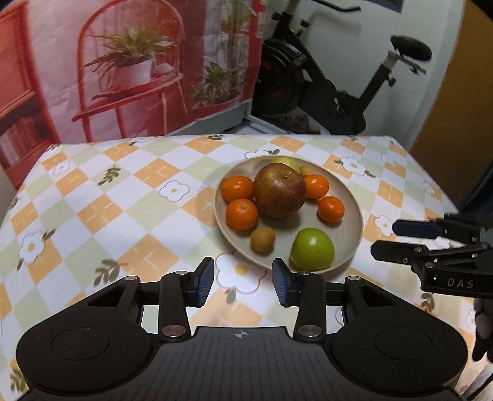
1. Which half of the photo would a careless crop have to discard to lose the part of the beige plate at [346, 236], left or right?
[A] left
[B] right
B
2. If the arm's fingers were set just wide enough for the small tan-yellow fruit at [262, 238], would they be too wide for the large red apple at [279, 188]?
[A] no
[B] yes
A
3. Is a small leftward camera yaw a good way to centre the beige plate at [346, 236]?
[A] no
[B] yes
A
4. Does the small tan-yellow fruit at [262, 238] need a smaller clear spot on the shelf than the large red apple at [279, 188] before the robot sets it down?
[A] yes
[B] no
A
